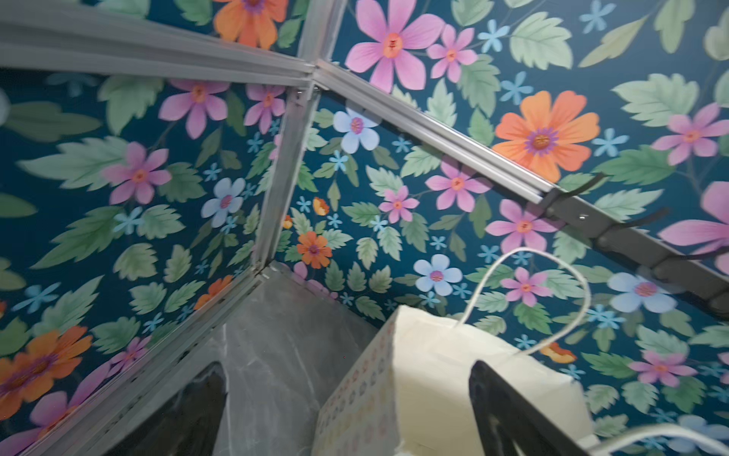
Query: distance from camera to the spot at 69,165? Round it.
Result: About 21 cm.
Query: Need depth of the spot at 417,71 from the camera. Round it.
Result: About 37 cm.
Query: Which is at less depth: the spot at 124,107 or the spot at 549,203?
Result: The spot at 124,107.
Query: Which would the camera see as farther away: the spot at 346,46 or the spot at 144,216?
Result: The spot at 346,46.
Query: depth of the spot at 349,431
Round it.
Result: About 25 cm.
